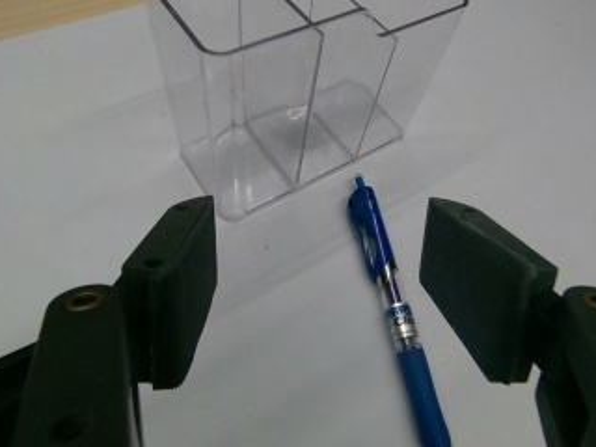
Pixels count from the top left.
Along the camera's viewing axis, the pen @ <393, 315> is 7.1 inches out.
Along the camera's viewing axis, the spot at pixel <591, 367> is 2.3 inches out.
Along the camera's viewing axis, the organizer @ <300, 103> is 6.3 inches out.
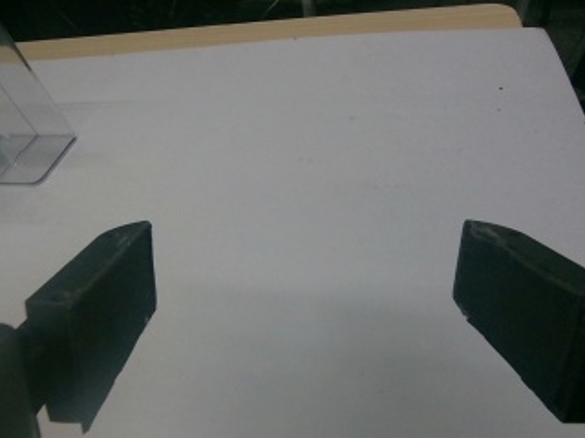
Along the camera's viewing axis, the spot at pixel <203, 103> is 12.6 inches out.
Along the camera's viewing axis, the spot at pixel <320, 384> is 6.5 inches out.
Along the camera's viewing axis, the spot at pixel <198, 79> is 13.6 inches out.
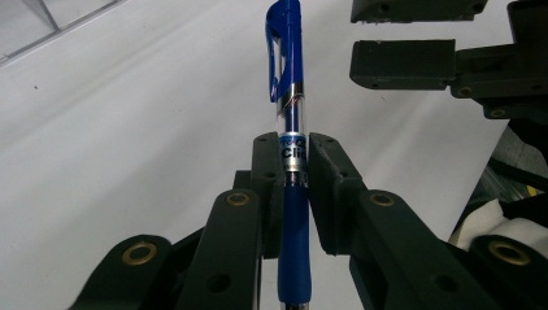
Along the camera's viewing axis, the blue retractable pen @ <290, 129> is 3.9 inches out.
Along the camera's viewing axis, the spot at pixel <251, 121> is 7.9 inches out.
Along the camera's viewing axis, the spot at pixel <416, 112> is 10.2 inches out.
